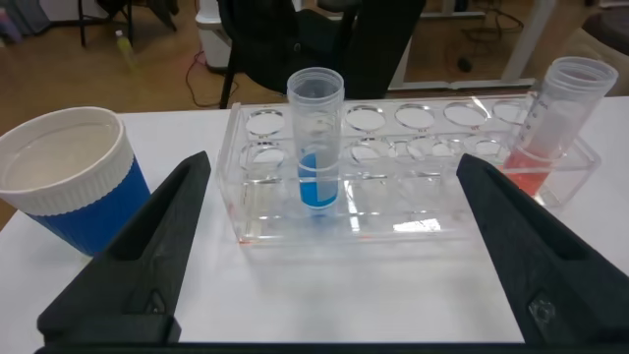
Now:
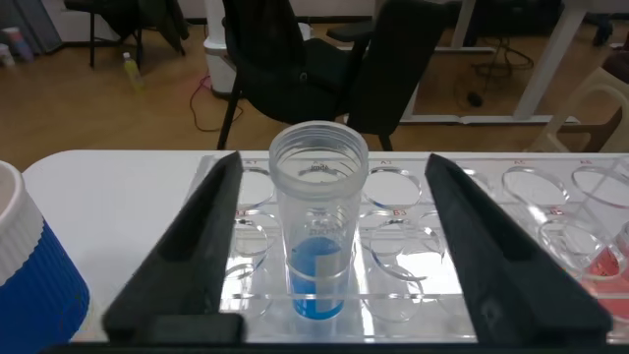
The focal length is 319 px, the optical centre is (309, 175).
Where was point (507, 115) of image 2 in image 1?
[495, 79]
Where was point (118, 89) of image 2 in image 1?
[113, 68]
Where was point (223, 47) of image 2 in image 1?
[215, 21]
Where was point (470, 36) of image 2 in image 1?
[461, 1]
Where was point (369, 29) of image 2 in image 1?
[356, 0]
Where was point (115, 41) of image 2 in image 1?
[104, 19]
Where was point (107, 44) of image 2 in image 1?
[96, 22]
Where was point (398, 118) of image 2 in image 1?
[388, 82]
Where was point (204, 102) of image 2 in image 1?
[200, 78]
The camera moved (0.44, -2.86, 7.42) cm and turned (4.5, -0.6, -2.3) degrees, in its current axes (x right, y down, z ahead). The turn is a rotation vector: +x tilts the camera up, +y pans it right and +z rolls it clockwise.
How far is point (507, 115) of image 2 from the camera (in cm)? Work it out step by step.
Same point in image 1: (495, 79)
Lens distortion: small
Corrected for the turn = (495, 79) rotated by (-4.5, 0.6, 2.3) degrees = (499, 113)
Shift in x = 499 − 507 = -8 px, too small to triangulate
Depth by eye ≈ 164.7 cm
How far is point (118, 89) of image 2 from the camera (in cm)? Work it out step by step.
Same point in image 1: (113, 68)
Lens distortion: small
Corrected for the turn = (113, 68) rotated by (-4.5, 0.6, 2.3) degrees = (126, 88)
Shift in x = 126 − 118 = 8 px, too small to triangulate
Depth by eye ≈ 190.6 cm
